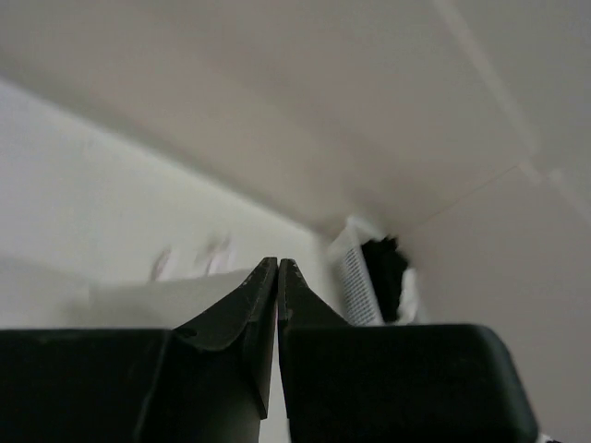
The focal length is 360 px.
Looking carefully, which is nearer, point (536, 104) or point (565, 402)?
point (565, 402)

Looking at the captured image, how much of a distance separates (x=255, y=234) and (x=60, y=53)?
1.567ft

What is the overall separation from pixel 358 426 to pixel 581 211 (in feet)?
3.214

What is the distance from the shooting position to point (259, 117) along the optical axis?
28.15 inches

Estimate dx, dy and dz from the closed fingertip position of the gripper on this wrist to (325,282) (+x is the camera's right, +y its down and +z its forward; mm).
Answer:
(97, 124, 753)

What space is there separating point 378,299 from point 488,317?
0.844 feet

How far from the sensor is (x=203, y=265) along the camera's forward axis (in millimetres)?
648

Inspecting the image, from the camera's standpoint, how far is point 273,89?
2.199 feet

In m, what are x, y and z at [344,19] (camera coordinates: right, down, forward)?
(0.093, -0.341, 0.588)

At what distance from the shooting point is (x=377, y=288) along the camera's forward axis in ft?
3.007

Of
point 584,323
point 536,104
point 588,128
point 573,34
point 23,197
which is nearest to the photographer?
point 23,197

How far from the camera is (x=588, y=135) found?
2.842 ft

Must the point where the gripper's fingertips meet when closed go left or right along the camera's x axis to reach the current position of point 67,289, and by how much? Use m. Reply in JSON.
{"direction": "left", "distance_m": 0.281}

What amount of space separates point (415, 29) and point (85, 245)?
2.091 ft

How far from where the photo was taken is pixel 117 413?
0.097 feet

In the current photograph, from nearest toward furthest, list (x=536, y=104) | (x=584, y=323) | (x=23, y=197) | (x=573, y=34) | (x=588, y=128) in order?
(x=23, y=197) < (x=573, y=34) < (x=584, y=323) < (x=536, y=104) < (x=588, y=128)

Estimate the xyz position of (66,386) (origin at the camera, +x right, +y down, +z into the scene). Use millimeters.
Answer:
(-19, 14, 31)

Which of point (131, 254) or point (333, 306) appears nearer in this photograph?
point (131, 254)

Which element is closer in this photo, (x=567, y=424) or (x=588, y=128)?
(x=567, y=424)

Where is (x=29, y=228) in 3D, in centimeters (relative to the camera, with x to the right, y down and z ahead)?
(-34.1, 0.2, 46.8)

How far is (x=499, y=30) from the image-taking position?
64.0 centimetres

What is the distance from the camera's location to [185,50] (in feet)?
1.949

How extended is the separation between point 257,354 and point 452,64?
0.752 meters

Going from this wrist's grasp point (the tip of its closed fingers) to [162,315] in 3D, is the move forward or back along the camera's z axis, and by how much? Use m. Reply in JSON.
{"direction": "forward", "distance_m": 0.385}

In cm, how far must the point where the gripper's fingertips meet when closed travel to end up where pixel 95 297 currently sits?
42.6

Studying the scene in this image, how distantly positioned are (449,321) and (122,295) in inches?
30.56

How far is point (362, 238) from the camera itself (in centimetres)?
101.0
